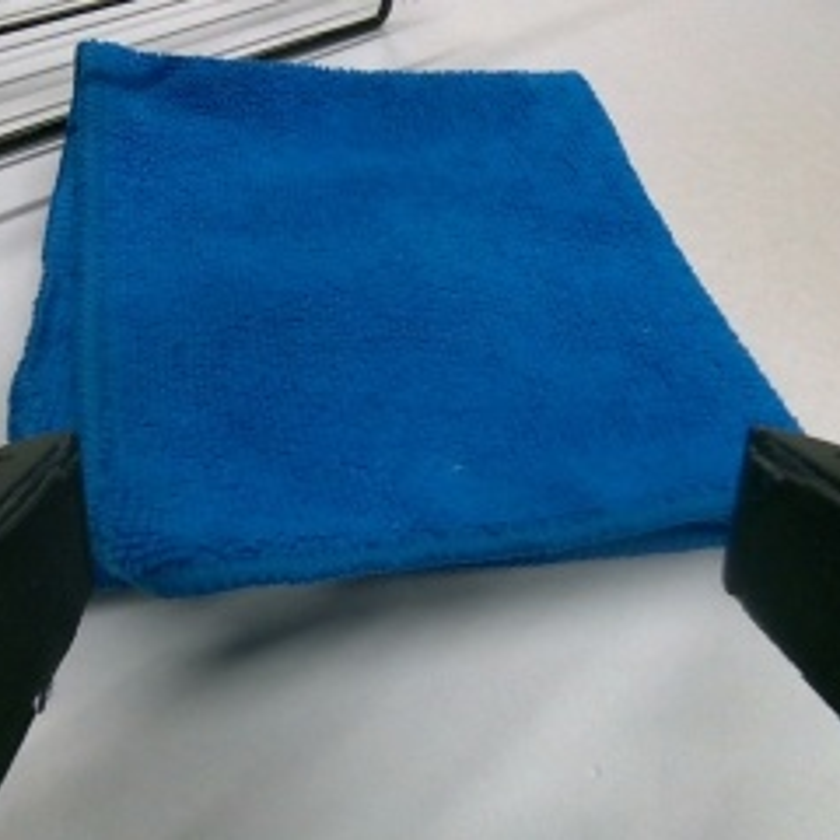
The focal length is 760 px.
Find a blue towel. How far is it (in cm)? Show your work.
Position in the image: (390, 365)
Opposite edges: (38, 314), (747, 357)
Size in the image = √((747 − 38)² + (357 − 314)²) = 710 px
Real size ≈ 16.0 cm
Distance from the camera = focal length × real size / size in the image = 760 × 16.0 / 710 = 17.1 cm
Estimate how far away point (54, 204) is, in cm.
18.8
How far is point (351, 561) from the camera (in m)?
0.136
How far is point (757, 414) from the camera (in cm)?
16.4
